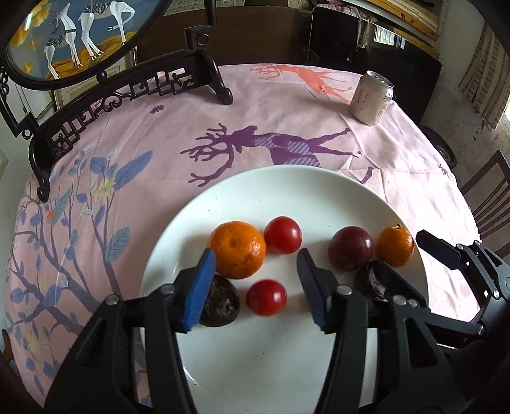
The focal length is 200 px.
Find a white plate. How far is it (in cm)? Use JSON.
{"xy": [255, 364], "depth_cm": 11.8}
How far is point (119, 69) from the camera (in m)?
0.644
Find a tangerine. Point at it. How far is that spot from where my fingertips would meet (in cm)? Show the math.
Where the fingertips would meet: pixel (254, 253), depth ≈ 13.1 cm
Tangerine: pixel (238, 245), depth ≈ 13.6 cm
Forward = object depth - fingertip depth = 13.6 - 13.1 = 0.5 cm
Right of the fingertips ≈ -1.2 cm
Down from the fingertips ≈ -0.4 cm
Distance = √(forward² + right² + down²) = √(0.5² + (-1.2)² + (-0.4)²) = 1.4 cm
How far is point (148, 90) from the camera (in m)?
0.262
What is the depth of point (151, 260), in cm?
12.9
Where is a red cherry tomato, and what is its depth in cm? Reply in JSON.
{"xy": [266, 298], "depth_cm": 12.2}
